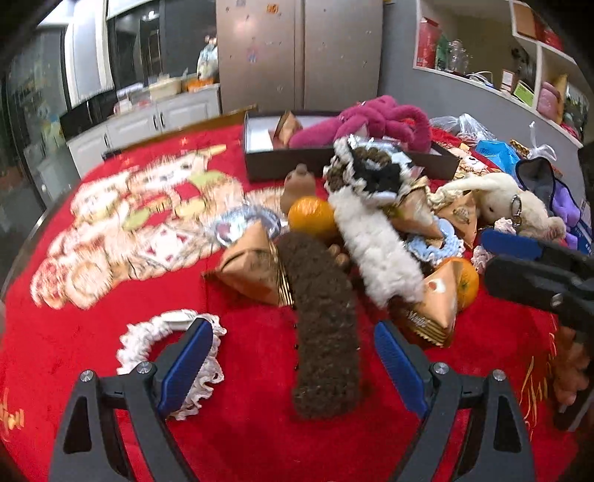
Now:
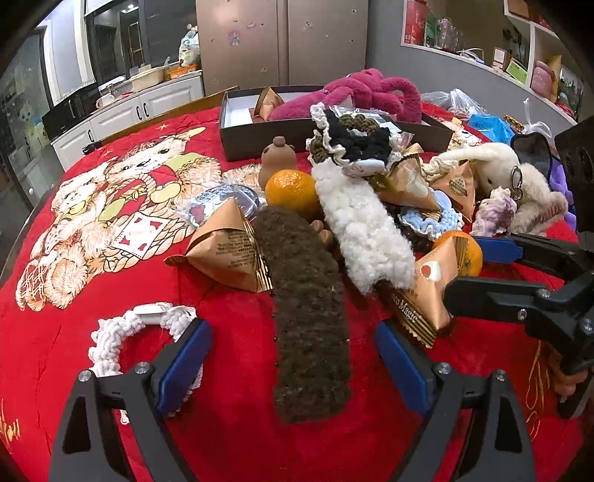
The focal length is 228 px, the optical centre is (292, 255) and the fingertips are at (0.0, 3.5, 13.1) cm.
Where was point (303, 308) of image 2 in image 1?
[323, 320]
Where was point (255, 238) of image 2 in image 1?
[279, 258]
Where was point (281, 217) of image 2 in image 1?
[305, 241]
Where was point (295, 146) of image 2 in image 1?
[314, 174]
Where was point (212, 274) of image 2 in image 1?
[241, 289]
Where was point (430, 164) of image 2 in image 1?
[436, 194]
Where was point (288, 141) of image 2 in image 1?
[308, 168]
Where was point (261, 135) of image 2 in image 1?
[282, 160]
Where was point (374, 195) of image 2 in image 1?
[387, 223]
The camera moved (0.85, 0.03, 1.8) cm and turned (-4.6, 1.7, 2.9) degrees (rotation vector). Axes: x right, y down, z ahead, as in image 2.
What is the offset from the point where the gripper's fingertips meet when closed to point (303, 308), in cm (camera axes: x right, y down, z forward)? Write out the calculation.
In image 1: (323, 320)
Lens distortion: too large to triangulate
Estimated depth ≈ 8.9 cm
Right of the camera = (x - centre x) · depth / focal length = (303 - 292) · 8.9 / 228 = 0.4 cm
Down from the camera = (y - centre y) · depth / focal length = (308 - 255) · 8.9 / 228 = 2.1 cm
Offset = (right, down, depth) - fingertips = (0.4, 2.1, 8.9) - (0.0, 3.5, 13.1) = (0.4, -1.4, -4.2) cm
Would closing now pinch that exact spot? no
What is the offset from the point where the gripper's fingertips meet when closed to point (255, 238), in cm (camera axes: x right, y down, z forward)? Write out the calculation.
In image 1: (279, 258)
Lens distortion: small
With the camera's turn undone = (279, 258) rotated by (4.6, -1.7, -2.9) degrees = (272, 240)
Shift in x = 272 - 255 = 17 px
Pixels from centre = 272 - 292 = -20 px
Depth = (focal length · move right - pixels from centre · move ahead) / shift = (228 · 0.85 - (-20) · 1.8) / 17 = (193.8 - (-36)) / 17 = 229.8 / 17 = 13.5 cm
Right of the camera = (x - centre x) · depth / focal length = (255 - 292) · 13.5 / 228 = -2.2 cm
Down from the camera = (y - centre y) · depth / focal length = (238 - 255) · 13.5 / 228 = -1.0 cm
Offset = (right, down, depth) - fingertips = (-2.2, -1.0, 13.5) - (0.0, 3.5, 13.1) = (-2.2, -4.5, 0.4) cm
Would closing now pinch that exact spot? no
